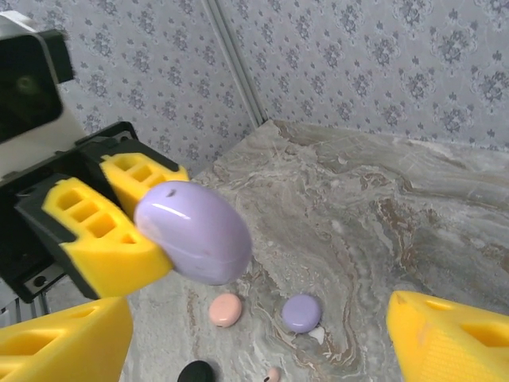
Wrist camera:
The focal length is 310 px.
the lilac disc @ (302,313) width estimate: 50 mm.
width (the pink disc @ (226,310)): 48 mm.
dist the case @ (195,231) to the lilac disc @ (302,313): 323 mm.
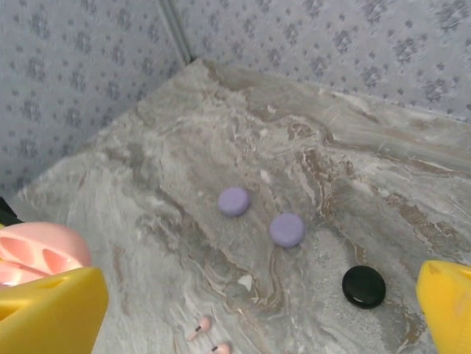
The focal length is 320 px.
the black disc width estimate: 48 mm.
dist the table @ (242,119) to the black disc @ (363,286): 404 mm.
